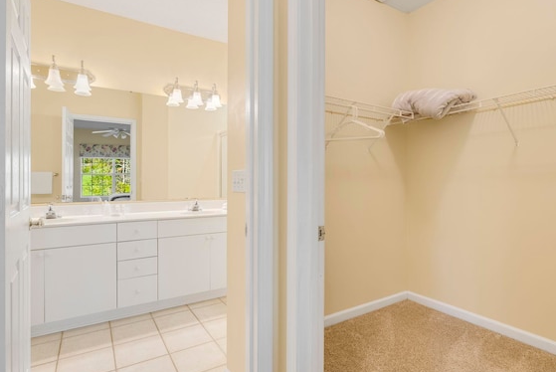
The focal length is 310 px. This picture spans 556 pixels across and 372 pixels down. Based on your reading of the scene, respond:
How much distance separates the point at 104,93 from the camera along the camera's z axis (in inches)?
112

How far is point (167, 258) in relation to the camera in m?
2.60

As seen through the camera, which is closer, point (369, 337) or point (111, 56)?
point (369, 337)

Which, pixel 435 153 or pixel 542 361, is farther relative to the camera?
pixel 435 153

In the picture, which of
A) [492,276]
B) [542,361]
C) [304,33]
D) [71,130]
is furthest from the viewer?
[71,130]

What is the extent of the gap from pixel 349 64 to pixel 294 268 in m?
1.76

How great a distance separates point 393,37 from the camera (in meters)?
2.57

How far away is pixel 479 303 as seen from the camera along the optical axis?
2210mm

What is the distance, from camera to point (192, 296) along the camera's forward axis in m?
2.75

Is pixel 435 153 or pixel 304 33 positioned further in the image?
pixel 435 153

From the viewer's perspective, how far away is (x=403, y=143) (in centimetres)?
266

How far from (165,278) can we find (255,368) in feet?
5.32

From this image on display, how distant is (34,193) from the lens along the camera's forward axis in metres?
2.51

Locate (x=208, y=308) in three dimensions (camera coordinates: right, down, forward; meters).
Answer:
(-0.60, 1.06, 2.67)

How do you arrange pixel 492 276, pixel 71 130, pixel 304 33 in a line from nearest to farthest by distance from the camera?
pixel 304 33 < pixel 492 276 < pixel 71 130

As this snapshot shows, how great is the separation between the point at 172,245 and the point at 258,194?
5.59 ft

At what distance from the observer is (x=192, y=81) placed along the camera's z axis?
10.7ft

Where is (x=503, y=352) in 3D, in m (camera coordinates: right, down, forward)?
(1.39, 1.03, 1.87)

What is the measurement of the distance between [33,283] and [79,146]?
1.19 meters

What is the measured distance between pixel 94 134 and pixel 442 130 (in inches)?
118

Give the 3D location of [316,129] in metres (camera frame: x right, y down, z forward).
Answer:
(0.14, -0.21, 1.13)

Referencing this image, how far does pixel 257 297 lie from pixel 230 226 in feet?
1.55

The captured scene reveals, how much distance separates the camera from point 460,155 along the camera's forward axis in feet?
7.61
